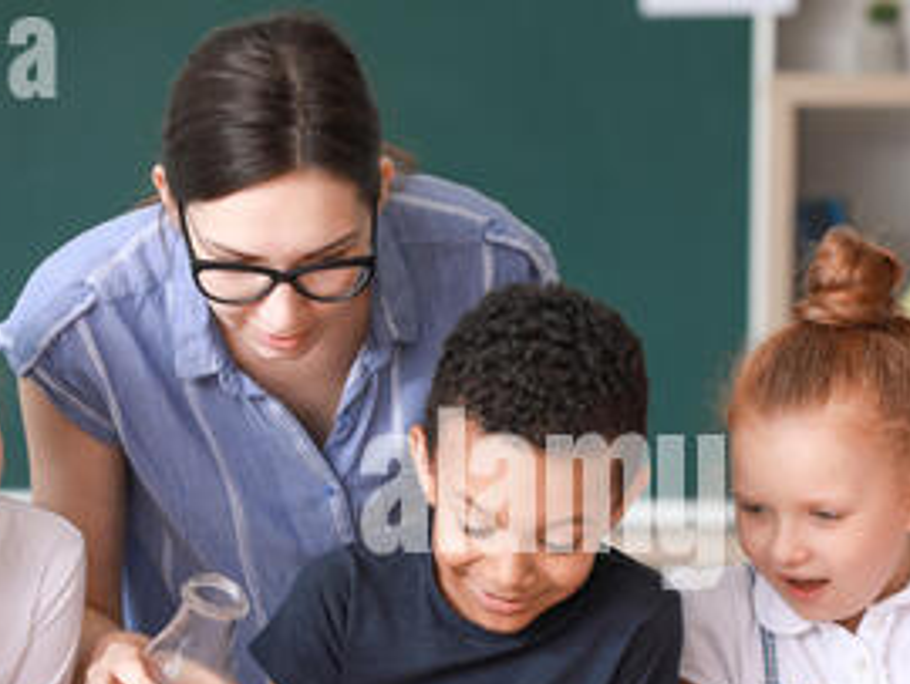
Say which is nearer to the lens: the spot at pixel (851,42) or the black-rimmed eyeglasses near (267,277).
black-rimmed eyeglasses near (267,277)
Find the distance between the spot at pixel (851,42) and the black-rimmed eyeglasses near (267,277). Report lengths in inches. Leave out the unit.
79.5
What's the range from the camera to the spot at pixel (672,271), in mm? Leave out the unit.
4154
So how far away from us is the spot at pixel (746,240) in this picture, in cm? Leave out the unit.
416.2
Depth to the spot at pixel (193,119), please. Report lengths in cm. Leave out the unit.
242.4
